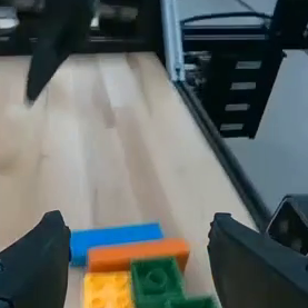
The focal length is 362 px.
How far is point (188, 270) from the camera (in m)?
0.273
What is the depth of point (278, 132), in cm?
181.2
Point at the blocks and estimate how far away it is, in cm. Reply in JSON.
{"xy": [137, 279], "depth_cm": 24.3}
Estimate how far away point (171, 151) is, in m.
0.389
